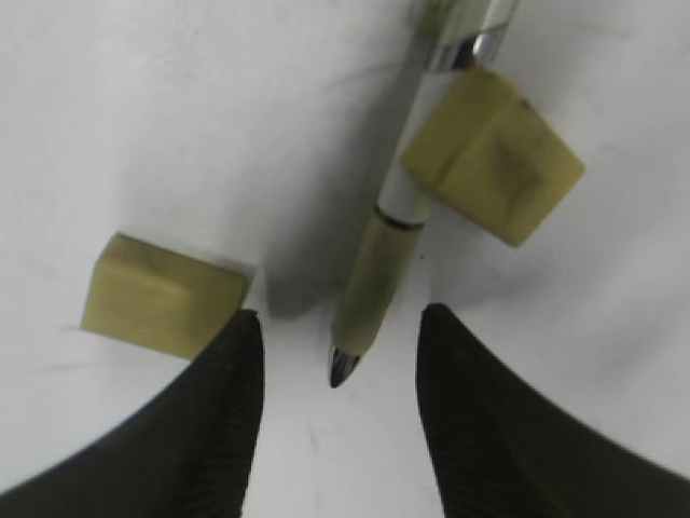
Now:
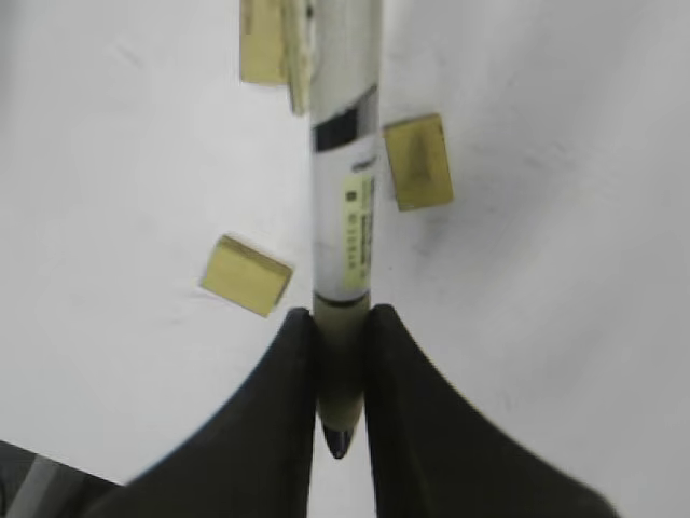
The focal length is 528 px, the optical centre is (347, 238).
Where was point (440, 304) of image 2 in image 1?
[507, 306]
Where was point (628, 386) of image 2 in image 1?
out of view
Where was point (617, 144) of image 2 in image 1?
out of view
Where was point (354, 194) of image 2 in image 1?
moved
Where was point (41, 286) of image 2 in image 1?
out of view
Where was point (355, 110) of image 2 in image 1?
moved
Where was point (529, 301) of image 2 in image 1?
[648, 289]
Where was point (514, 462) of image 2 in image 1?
on the gripper
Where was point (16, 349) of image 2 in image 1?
out of view
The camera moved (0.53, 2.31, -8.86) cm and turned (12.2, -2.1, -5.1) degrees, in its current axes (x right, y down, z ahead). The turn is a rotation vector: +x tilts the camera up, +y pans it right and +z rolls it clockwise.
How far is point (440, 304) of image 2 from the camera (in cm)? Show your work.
In image 1: (507, 306)
Lens distortion: small
Corrected for the turn = (507, 306) rotated by (-12.2, 2.1, 5.1) degrees = (526, 443)
Shift in y = 443 - 304 = 139 px
Pixels from centre = 443 - 238 = 205 px
Depth = (focal length · move down - pixels from centre · move ahead) / shift = (528 · 2.31 - 205 · (-8.86)) / 139 = (1219.68 - (-1816.3)) / 139 = 3035.98 / 139 = 21.8 cm
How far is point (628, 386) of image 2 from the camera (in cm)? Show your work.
In image 1: out of view, so can't triangulate
Depth by eye ≈ 23.0 cm
